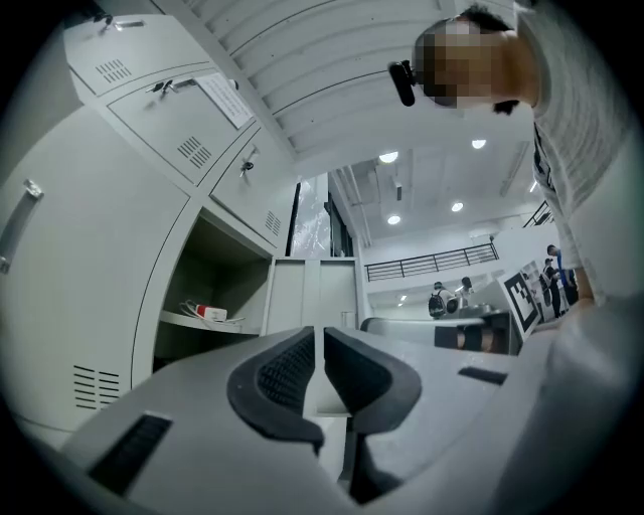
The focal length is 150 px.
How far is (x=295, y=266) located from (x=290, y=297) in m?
0.10

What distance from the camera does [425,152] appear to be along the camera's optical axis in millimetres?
3177

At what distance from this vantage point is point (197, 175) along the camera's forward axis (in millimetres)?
247

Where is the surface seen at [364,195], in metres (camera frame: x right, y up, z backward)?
(1.348, 1.929, -4.539)

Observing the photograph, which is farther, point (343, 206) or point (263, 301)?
point (343, 206)

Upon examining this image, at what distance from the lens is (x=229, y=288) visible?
565 mm

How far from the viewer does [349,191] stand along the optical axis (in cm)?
425.2

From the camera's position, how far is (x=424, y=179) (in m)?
3.85

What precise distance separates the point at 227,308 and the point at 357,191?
4499 mm

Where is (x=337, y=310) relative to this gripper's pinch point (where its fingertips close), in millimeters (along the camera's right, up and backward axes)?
(33, -90, -281)

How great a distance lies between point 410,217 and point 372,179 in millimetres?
2333

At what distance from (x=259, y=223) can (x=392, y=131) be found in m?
1.56

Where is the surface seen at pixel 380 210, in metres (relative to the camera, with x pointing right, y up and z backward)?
(2.054, 1.603, -5.019)

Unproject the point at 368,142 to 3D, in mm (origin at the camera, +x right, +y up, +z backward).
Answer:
(454, 1113, -1246)

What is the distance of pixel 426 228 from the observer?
18.609 feet

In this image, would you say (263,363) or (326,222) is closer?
(263,363)

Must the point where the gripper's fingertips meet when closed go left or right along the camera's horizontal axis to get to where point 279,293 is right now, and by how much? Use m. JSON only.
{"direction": "left", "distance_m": 0.130}

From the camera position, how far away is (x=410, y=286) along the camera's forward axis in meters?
5.39

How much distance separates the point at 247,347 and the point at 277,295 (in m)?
0.36

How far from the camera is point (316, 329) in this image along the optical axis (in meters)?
0.36

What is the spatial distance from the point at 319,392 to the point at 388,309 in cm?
617.6

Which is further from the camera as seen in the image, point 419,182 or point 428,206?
point 428,206

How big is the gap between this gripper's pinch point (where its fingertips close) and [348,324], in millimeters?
292

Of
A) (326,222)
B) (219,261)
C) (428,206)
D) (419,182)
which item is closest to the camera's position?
(219,261)

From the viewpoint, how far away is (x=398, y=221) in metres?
5.44

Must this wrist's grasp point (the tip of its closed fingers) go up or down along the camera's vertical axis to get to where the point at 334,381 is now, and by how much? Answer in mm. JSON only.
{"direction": "down", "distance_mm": 37}

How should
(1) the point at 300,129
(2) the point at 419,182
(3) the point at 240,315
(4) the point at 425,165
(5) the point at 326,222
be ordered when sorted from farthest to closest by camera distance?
(2) the point at 419,182
(4) the point at 425,165
(1) the point at 300,129
(5) the point at 326,222
(3) the point at 240,315
